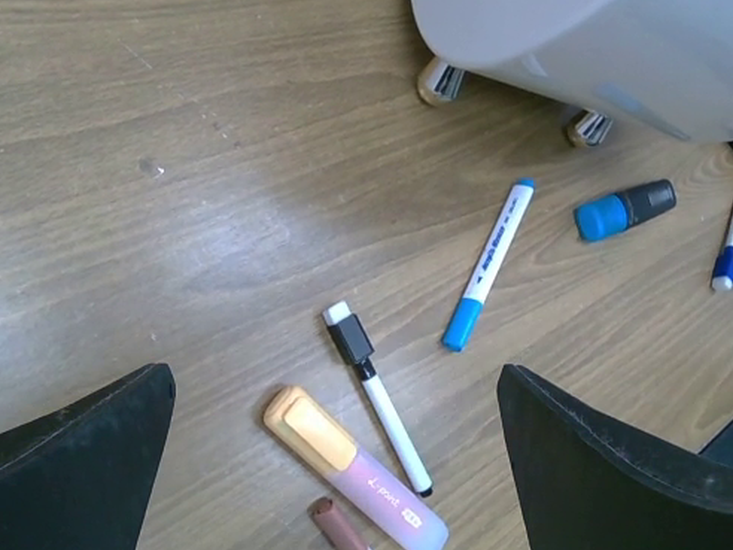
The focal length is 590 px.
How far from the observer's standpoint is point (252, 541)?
10.13 inches

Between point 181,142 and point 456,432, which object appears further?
point 456,432

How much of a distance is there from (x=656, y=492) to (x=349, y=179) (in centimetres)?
25.9

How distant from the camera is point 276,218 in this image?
28.9 cm

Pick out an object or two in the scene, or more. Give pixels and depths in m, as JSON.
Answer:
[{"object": "black-capped pen", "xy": [377, 403], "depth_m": 0.293}, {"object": "blue-capped pen", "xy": [489, 263], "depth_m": 0.343}, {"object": "orange-pink highlighter", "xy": [355, 476], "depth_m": 0.271}]

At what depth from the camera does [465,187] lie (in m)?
0.35

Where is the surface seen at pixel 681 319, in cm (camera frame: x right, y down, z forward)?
(24.0, 3.4, 44.4)

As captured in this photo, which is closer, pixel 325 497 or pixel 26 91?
pixel 26 91

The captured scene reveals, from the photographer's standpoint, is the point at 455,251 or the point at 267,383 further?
the point at 455,251

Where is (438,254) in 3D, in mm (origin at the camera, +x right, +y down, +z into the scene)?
(41, -12, 337)

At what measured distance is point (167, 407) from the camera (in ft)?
0.47

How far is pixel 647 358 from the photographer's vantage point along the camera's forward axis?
0.42 meters

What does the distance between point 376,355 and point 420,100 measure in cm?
15.4

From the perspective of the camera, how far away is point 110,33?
0.26 m

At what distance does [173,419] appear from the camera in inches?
9.82

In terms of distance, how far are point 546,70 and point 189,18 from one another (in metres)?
0.17

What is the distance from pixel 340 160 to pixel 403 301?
83 mm

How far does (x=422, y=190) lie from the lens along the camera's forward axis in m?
0.34
